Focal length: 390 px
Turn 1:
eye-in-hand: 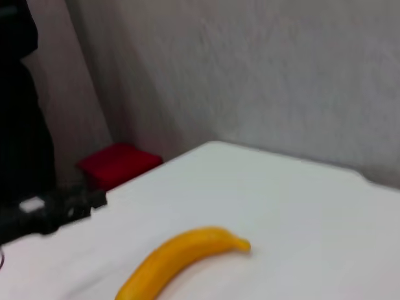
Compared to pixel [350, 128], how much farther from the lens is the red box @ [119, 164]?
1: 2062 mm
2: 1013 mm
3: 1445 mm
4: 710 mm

4: 710 mm

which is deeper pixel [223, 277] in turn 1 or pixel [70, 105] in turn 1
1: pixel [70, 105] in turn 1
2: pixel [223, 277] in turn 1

1: pixel [70, 105] in turn 1

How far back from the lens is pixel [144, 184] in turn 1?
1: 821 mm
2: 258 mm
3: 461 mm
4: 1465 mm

1: 821 mm

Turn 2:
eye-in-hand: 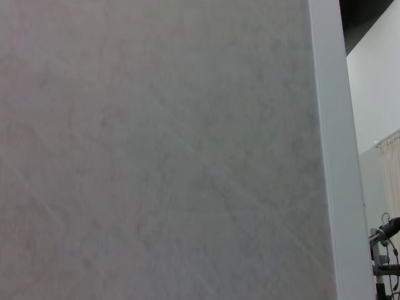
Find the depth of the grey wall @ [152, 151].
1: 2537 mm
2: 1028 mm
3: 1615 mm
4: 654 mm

4: 654 mm

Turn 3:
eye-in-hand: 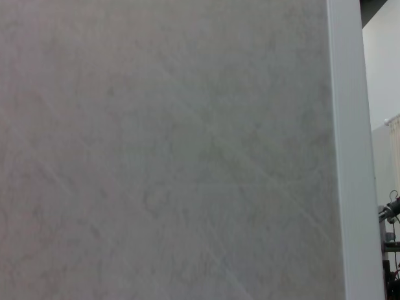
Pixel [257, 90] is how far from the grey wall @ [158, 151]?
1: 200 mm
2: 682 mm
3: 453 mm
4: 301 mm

1: 200 mm

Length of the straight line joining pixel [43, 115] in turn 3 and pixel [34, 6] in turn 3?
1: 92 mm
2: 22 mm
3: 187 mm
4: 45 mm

3: 187 mm

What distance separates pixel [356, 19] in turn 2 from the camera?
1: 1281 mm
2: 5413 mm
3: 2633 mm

2: 5413 mm

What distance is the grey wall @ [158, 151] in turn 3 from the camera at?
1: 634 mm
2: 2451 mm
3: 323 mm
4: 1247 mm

1: 634 mm

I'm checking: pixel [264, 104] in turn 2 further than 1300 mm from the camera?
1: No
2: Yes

1: No

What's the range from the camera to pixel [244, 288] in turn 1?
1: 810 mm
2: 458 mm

2: 458 mm

